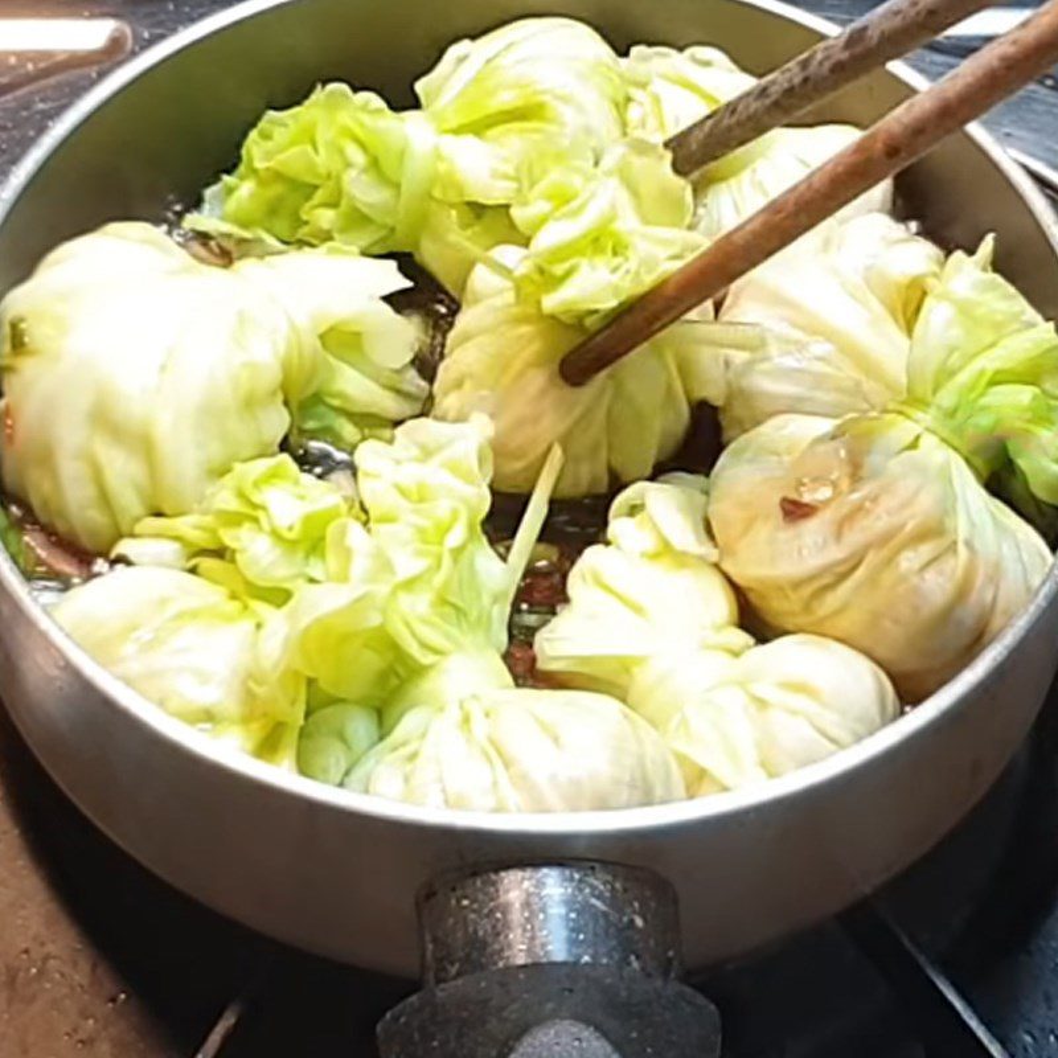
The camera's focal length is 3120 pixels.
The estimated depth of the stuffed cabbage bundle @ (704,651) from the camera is 69.1 centimetres.
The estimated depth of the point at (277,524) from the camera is 68.8 centimetres.
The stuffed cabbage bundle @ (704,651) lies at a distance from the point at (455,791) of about 7.7 centimetres.
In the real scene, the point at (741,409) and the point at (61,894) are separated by 19.7 centimetres, point to point.
